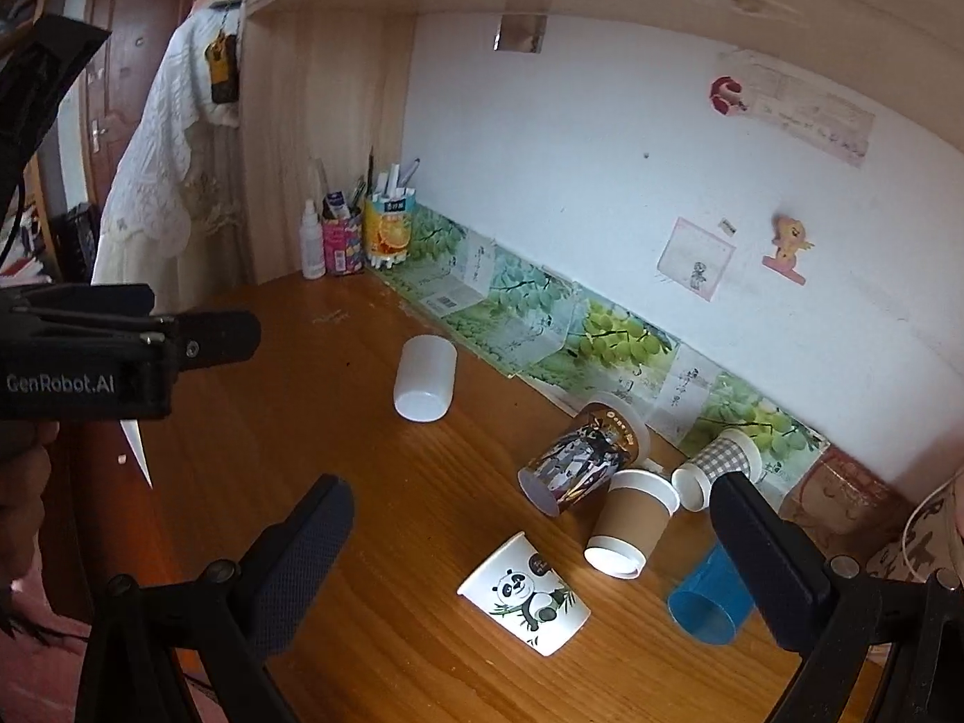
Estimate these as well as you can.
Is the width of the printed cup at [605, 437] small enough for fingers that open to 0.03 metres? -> No.
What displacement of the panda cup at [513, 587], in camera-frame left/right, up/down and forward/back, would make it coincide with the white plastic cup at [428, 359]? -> Left 0.099 metres; up 0.156 metres; forward 0.185 metres.
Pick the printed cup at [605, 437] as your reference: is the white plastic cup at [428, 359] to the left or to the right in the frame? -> Left.
